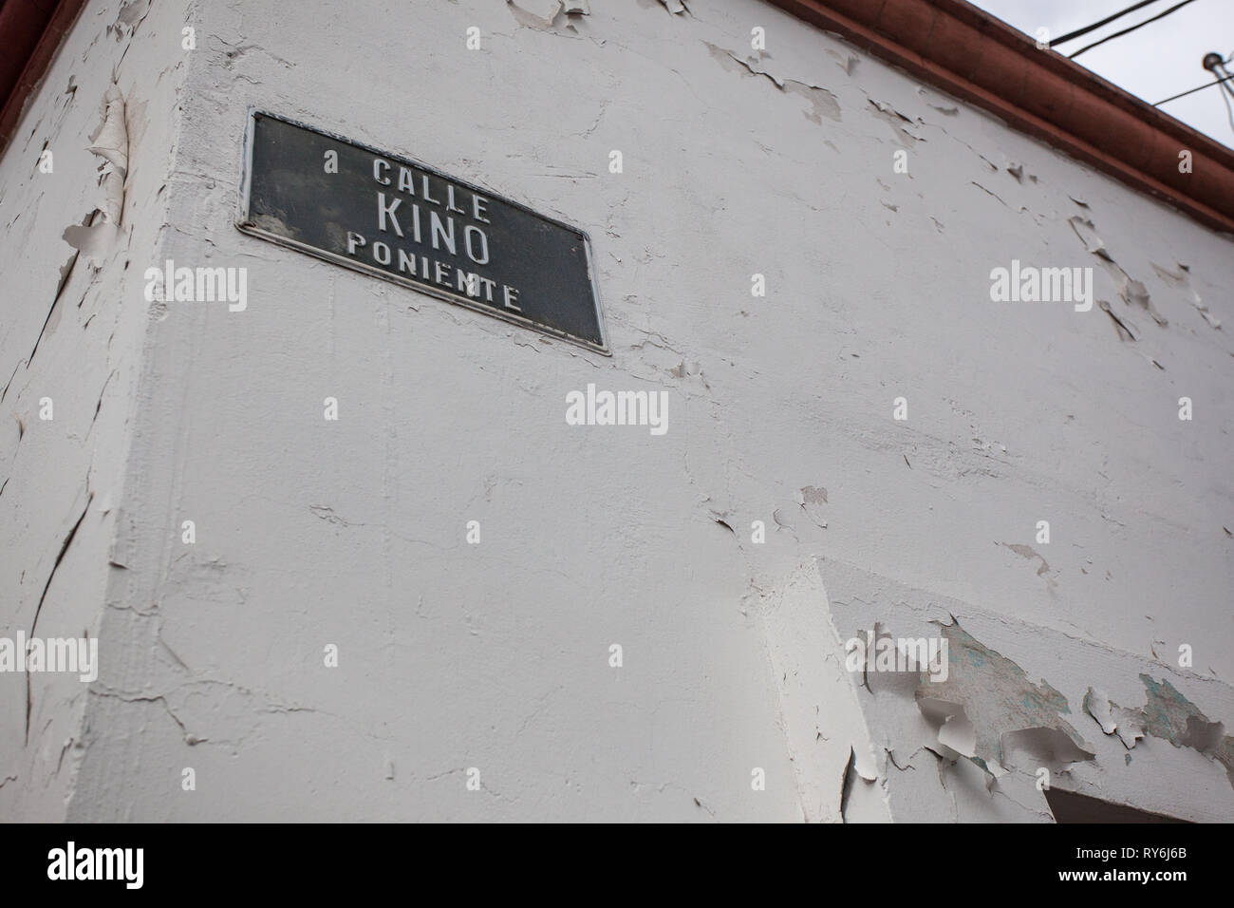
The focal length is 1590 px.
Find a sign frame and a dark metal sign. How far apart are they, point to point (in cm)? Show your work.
Sign frame: at (394, 277), depth ~ 186.7 cm
Dark metal sign: at (418, 231), depth ~ 193.3 cm
Gap across the image ~ 6.6 cm
Depth gap = 193.3 - 186.7 = 6.6 cm
Straight-line distance = sqrt(gap across the image**2 + depth gap**2) = sqrt(6.6**2 + 6.6**2) = 9.3 cm
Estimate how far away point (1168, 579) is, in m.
2.34
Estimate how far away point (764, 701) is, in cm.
180.5
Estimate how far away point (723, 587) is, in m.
1.87
